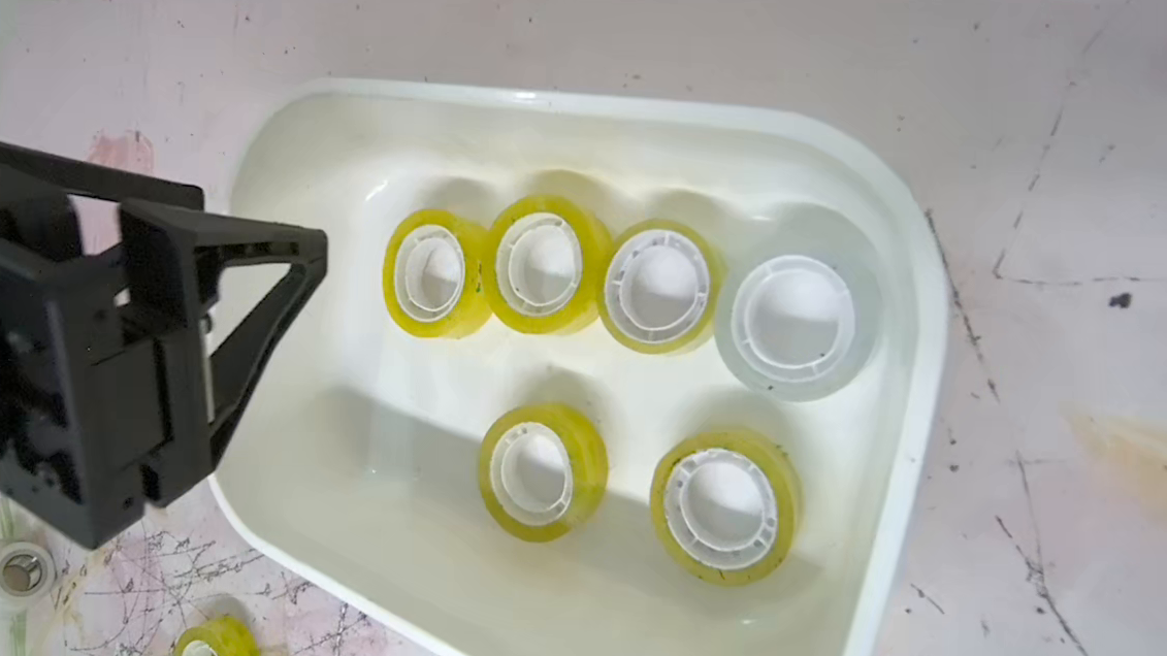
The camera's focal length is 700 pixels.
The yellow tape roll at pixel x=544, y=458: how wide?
roughly 5.1 cm

